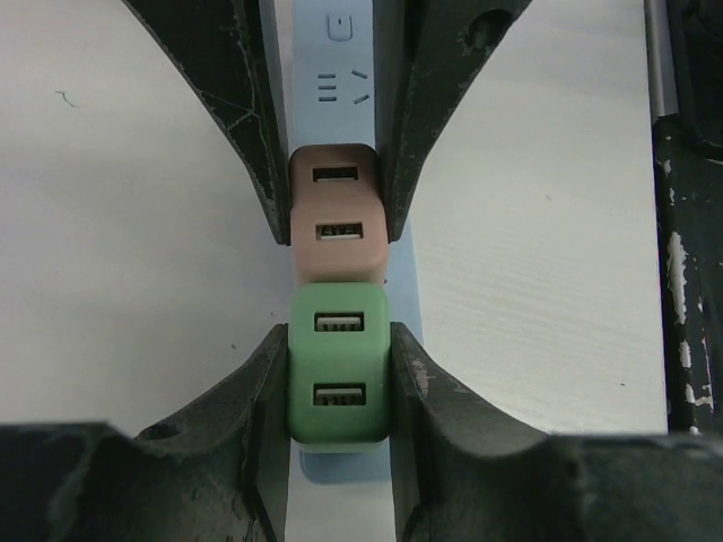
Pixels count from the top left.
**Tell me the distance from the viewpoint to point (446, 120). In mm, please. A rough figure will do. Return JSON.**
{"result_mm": 105}

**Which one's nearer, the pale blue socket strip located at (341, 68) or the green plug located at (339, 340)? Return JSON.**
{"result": "green plug"}

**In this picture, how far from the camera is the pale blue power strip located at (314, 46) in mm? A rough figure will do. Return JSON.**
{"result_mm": 215}

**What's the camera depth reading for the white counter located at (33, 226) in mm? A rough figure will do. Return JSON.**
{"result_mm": 216}

